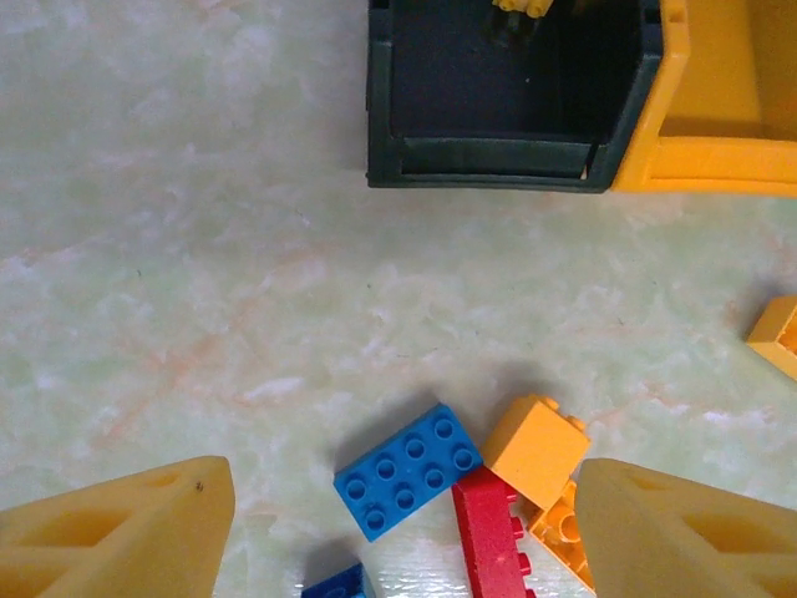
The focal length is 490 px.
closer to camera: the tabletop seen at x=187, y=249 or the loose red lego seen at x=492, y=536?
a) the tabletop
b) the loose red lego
b
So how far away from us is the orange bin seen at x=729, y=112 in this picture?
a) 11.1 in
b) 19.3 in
a
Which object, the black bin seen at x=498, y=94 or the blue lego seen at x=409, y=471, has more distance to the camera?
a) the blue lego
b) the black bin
b
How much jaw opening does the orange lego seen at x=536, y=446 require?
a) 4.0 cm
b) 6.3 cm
a
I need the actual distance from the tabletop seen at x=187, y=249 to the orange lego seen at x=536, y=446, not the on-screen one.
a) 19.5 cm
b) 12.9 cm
a
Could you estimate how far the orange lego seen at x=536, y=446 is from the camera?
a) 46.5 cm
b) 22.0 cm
b
